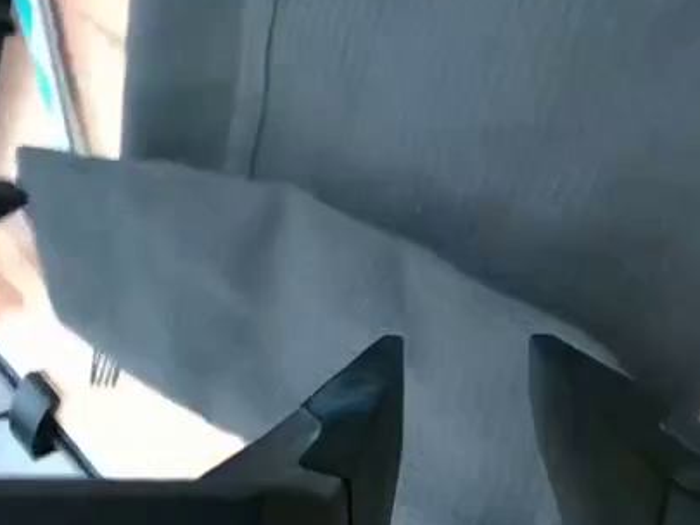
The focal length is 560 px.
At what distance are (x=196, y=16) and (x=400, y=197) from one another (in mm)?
106

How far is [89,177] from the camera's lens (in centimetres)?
22.0

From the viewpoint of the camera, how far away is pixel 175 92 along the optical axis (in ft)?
0.76

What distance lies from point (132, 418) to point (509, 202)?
0.783 feet

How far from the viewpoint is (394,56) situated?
0.18 metres

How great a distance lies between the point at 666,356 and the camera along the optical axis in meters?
0.15

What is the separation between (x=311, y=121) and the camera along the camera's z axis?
203mm

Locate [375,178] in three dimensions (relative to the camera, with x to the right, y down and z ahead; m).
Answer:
(0.009, -0.029, 0.193)

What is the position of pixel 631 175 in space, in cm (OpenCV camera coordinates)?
(7.8, -2.4, 14.6)

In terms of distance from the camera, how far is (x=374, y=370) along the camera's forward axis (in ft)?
0.28

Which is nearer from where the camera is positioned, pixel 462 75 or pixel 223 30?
pixel 462 75

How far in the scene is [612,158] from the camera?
148 millimetres

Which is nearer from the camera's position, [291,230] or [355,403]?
[355,403]

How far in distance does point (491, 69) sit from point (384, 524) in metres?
0.13

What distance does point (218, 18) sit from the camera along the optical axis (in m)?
0.21

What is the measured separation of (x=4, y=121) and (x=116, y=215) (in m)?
0.14

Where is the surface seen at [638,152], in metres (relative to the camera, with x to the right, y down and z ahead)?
(0.078, -0.030, 0.144)

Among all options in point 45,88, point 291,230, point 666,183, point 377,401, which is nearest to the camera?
point 377,401

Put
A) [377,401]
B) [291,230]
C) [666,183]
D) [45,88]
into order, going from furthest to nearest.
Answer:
[45,88], [291,230], [666,183], [377,401]

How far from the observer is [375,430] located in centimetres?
7.2

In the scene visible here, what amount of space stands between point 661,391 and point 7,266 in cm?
34.7

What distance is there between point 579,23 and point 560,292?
0.08 meters

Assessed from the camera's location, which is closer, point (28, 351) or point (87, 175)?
point (87, 175)
